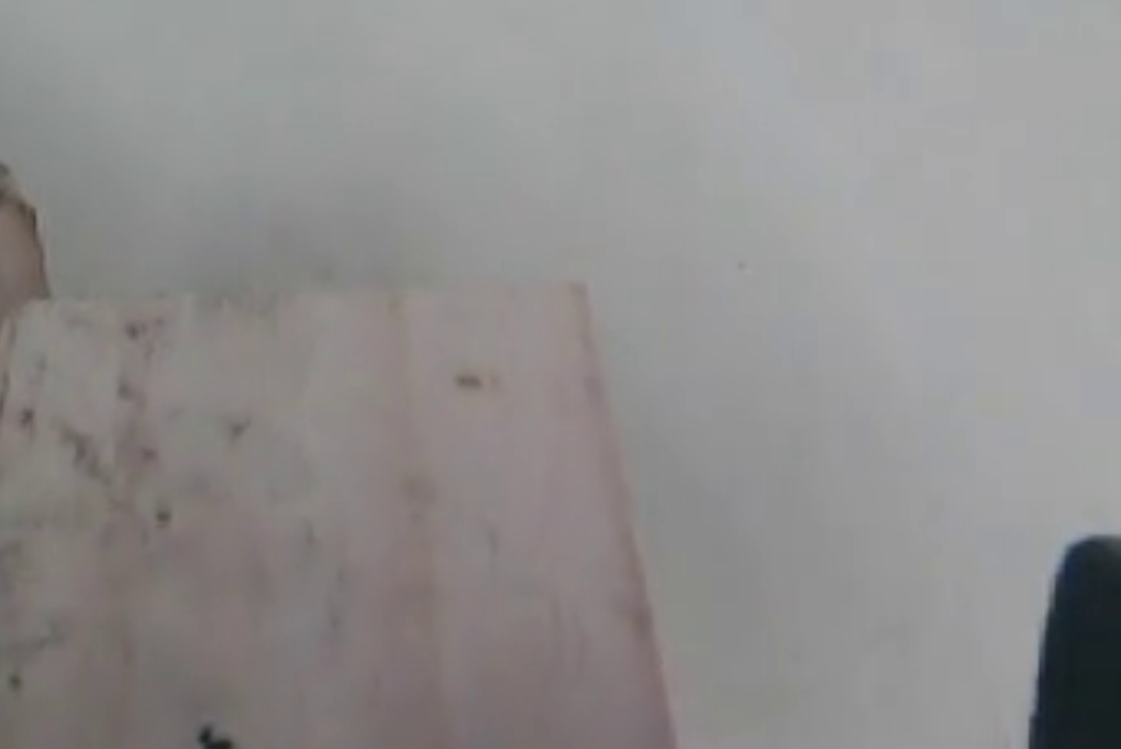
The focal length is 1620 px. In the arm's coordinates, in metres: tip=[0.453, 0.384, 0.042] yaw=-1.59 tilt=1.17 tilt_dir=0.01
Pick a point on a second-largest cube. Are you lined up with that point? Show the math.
Second-largest cube: pixel (301, 595)
Spot straight below the gripper: (387, 716)
Error right in the image ≈ -0.007 m
Error up in the image ≈ 0.011 m
Image right, in the arm's axes = (cos(yaw), sin(yaw)) = (cos(-1.59), sin(-1.59)) = (-0.019, -1.000)
Image up, in the arm's axes = (-sin(yaw), cos(yaw)) = (1.000, -0.019)
Move = error right · image right + error up · image up = -0.007 · (-0.019, -1.000) + 0.011 · (1.000, -0.019) = (0.011, 0.007) m
Target = tip + move = (0.453, 0.384) + (0.011, 0.007) = (0.464, 0.391) m
Length of the move = √(0.011² + 0.007²) = 0.013 m
Lined up (within 0.02 m)? 0.013 < 0.02, so yes
